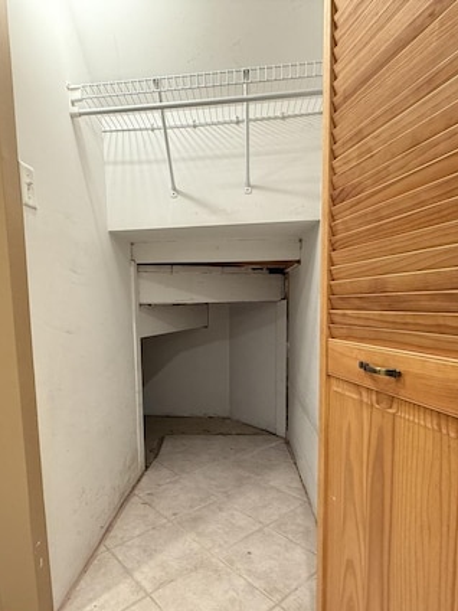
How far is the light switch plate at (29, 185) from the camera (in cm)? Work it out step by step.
Edges: (26, 162), (30, 208)
Actual span: about 13.7 cm
Span in the image = sqrt((30 - 26)^2 + (208 - 162)^2) = 46 px
Focal length: about 370 px
Depth = focal length * actual span / span in the image = 370 * 13.7 / 46 = 110.2 cm
